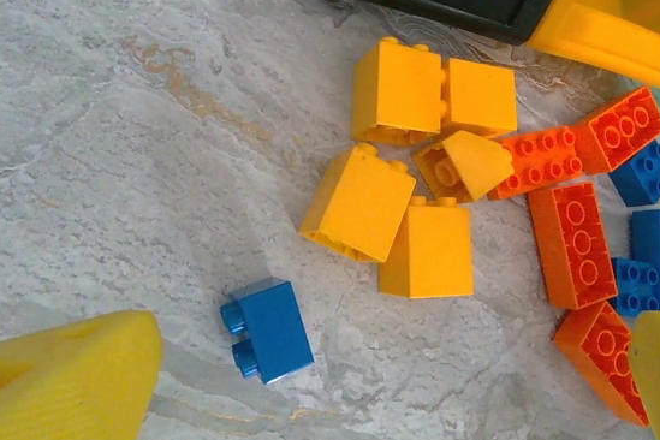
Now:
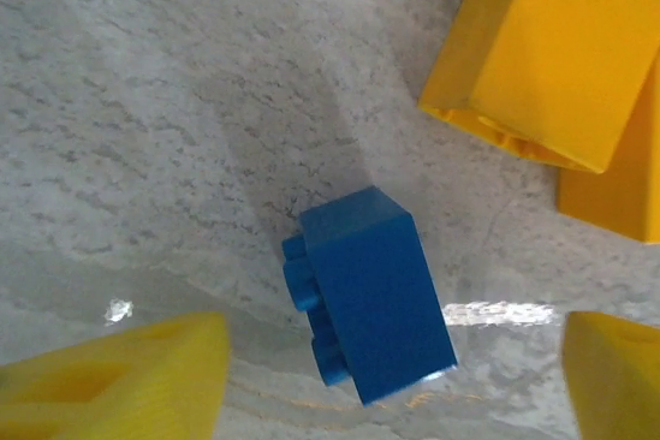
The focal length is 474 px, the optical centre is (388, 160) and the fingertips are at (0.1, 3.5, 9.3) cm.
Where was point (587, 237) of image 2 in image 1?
[397, 307]
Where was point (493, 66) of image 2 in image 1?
[330, 212]
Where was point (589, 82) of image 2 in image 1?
[375, 219]
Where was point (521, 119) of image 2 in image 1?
[344, 237]
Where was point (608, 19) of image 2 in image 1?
[383, 191]
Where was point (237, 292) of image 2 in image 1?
[188, 341]
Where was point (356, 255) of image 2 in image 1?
[263, 302]
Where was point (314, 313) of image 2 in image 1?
[240, 335]
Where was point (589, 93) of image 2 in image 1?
[376, 224]
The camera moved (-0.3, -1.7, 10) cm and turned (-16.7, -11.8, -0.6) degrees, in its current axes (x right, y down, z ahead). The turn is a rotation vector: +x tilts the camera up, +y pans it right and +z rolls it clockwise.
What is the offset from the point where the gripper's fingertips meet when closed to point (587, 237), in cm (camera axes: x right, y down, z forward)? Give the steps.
Match in image 1: (397, 307)
Lens distortion: small
Corrected for the turn = (397, 307) rotated by (16.7, 11.8, 0.6) degrees = (494, 166)
Shift in x = 494 - 587 = -93 px
Pixels from centre = 494 - 388 = 106 px
Depth = (focal length * move right - pixels from centre * move ahead) / shift = (474 * (-0.3) - 106 * 10) / (-93) = (-142.2 - 1060) / (-93) = -1202.2 / (-93) = 12.9 cm
Right of the camera = (x - centre x) * depth / focal length = (587 - 388) * 12.9 / 474 = 5.4 cm
Down from the camera = (y - centre y) * depth / focal length = (237 - 160) * 12.9 / 474 = 2.1 cm
Offset = (right, down, depth) - fingertips = (5.4, 2.1, 12.9) - (0.1, 3.5, 9.3) = (5.3, -1.4, 3.6) cm
Between the fingers? no
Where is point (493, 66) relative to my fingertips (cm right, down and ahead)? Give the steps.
Match in image 1: (330, 212)
Lens distortion: small
Corrected for the turn = (330, 212) rotated by (16.7, 11.8, 0.6) degrees = (429, 72)
Shift in x = 429 - 493 = -64 px
Pixels from centre = 429 - 388 = 41 px
Depth = (focal length * move right - pixels from centre * move ahead) / shift = (474 * (-0.3) - 41 * 10) / (-64) = (-142.2 - 410) / (-64) = -552.2 / (-64) = 8.6 cm
Right of the camera = (x - centre x) * depth / focal length = (493 - 388) * 8.6 / 474 = 1.9 cm
Down from the camera = (y - centre y) * depth / focal length = (66 - 160) * 8.6 / 474 = -1.7 cm
Offset = (right, down, depth) - fingertips = (1.9, -1.7, 8.6) - (0.1, 3.5, 9.3) = (1.8, -5.2, -0.7) cm
Between the fingers? no
